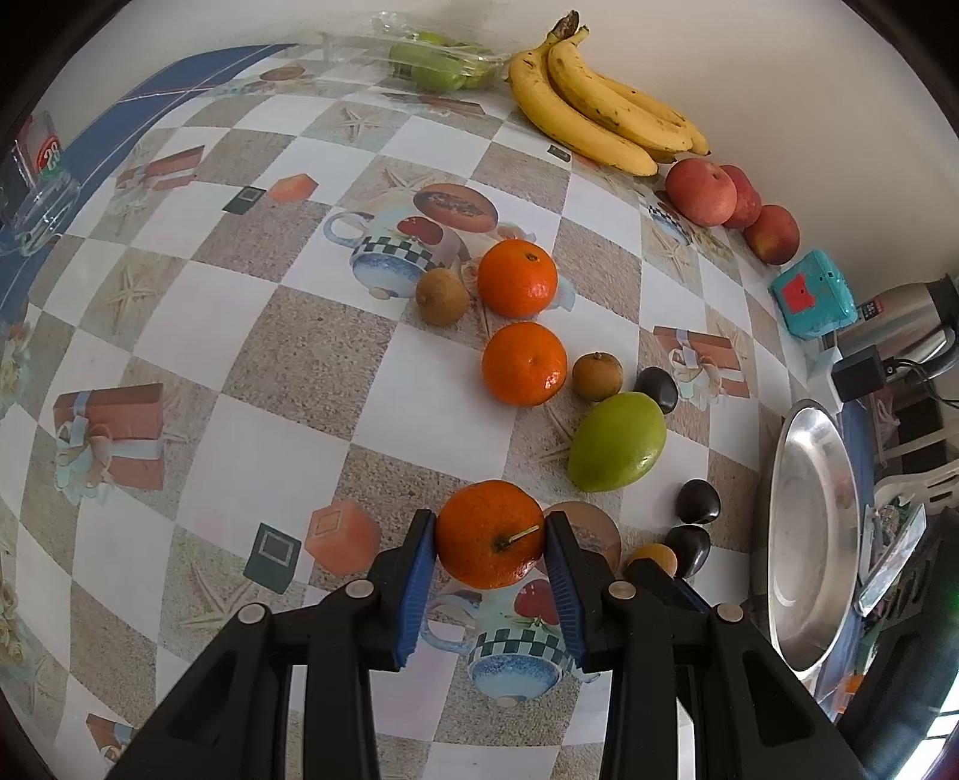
Operator: Please check if the tangerine at column 524, row 359's width goes beyond 7 centimetres.
Robot: No.
Operator: Measure how far the green mango at column 621, row 437 and the tangerine at column 524, row 359 are from each other. Report lengths in cm. Roughly is fine. Digits only.
Robot: 5
Operator: what is distance of the tangerine at column 524, row 359 to the camera
Report lengths in cm. Roughly is fine. Digits only.
Robot: 15
